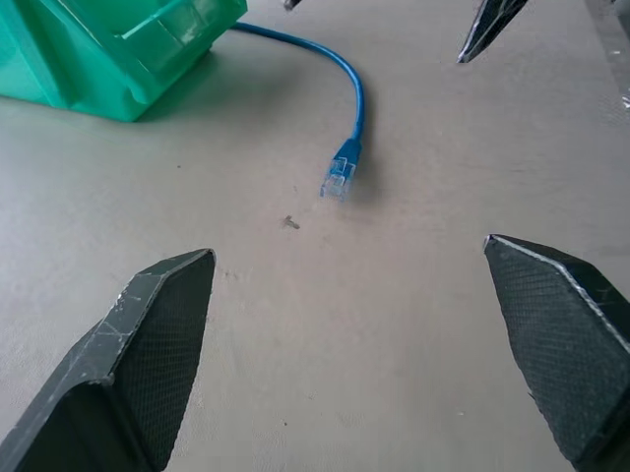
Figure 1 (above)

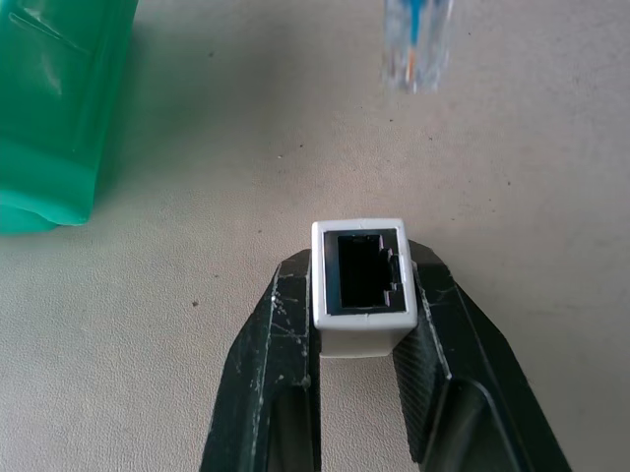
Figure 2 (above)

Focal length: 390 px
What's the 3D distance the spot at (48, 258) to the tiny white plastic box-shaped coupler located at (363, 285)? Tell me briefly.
9.1 cm or so.
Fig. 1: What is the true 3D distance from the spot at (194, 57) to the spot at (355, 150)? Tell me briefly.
I get 13.1 cm.
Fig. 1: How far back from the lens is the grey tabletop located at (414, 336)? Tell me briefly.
Approximately 13.6 cm.
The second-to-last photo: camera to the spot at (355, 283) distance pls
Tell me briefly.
15.1 cm.
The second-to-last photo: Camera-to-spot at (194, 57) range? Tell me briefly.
It's 24.7 cm away.
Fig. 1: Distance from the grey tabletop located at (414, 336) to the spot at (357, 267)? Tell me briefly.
Straight line: 3.5 cm.
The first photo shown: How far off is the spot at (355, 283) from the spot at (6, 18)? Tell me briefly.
21.1 cm
